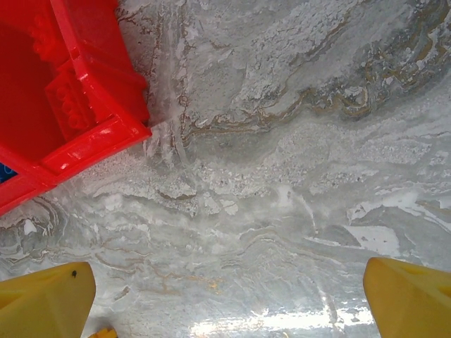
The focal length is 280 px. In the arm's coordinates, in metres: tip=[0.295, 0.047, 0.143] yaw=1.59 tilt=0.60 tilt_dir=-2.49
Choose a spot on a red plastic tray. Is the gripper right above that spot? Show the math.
Red plastic tray: at (74, 109)
Where the gripper would land: (291, 219)
Error right in the picture: about -0.194 m
Error up in the picture: about 0.102 m
Picture right, in the arm's axes = (cos(yaw), sin(yaw)) = (cos(1.59), sin(1.59)) = (-0.019, 1.000)
Picture up, in the arm's axes = (-sin(yaw), cos(yaw)) = (-1.000, -0.019)
Move = error right * picture right + error up * picture up = -0.194 * (-0.019, 1.000) + 0.102 * (-1.000, -0.019) = (-0.098, -0.196) m
Target = tip + move = (0.295, 0.047) + (-0.098, -0.196) = (0.197, -0.149) m
Distance to move = sqrt((-0.098)^2 + (-0.196)^2) = 0.219 m
Lined up (within 0.02 m)? 0.219 >= 0.02, so no
